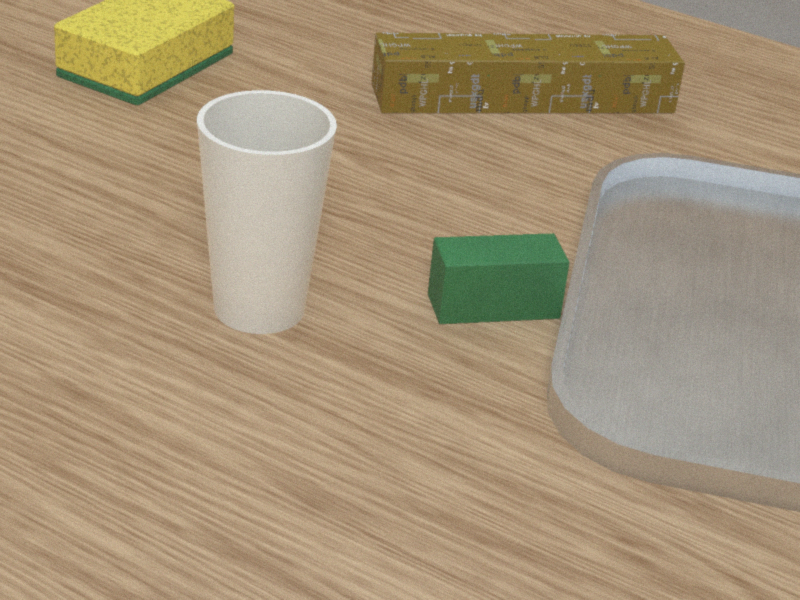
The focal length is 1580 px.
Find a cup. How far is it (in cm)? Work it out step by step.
Position in the image: (263, 203)
Edges: (232, 327), (271, 91)
Span in the image = √((271 − 232)² + (327 − 91)²) = 239 px
Physical span ≈ 12.0 cm
Distance = focal length × physical span / span in the image = 1580 × 12.0 / 239 = 79.3 cm
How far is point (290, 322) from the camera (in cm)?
79.8
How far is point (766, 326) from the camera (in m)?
0.832
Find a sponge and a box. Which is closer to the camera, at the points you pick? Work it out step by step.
Sponge: pixel (142, 45), depth ≈ 97.7 cm
Box: pixel (497, 278), depth ≈ 80.4 cm
Comparison: 80.4 < 97.7
Closer to the camera: box
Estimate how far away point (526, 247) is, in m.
0.814
